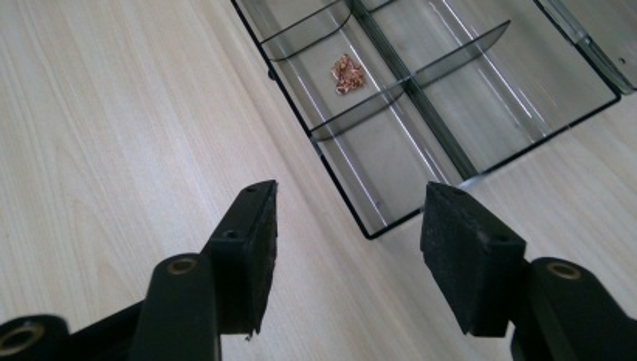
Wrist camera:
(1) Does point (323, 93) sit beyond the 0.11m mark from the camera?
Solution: yes
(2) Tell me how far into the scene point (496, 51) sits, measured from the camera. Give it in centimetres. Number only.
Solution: 19.6
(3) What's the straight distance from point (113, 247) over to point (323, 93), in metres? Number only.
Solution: 0.155
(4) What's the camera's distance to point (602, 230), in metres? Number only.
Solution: 0.172
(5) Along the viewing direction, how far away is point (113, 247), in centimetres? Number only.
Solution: 19.9
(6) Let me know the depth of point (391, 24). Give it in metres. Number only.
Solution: 0.206
